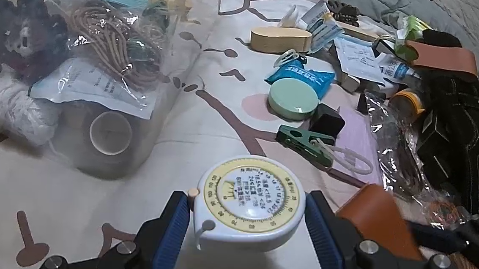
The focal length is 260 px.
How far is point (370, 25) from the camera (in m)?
0.456
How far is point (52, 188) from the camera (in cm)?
13.3
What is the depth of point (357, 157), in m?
0.215
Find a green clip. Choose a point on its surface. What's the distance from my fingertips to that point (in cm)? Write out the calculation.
Where the fingertips would meet: pixel (244, 199), depth ≈ 13.1 cm
Green clip: pixel (295, 137), depth ≈ 20.9 cm
Ahead = object depth - fingertip depth = 20.9 - 13.1 = 7.8 cm
Right of the fingertips ≈ 4.1 cm
Down from the fingertips ≈ -3.0 cm
Distance = sqrt(ahead^2 + right^2 + down^2) = sqrt(7.8^2 + 4.1^2 + (-3.0)^2) = 9.3 cm
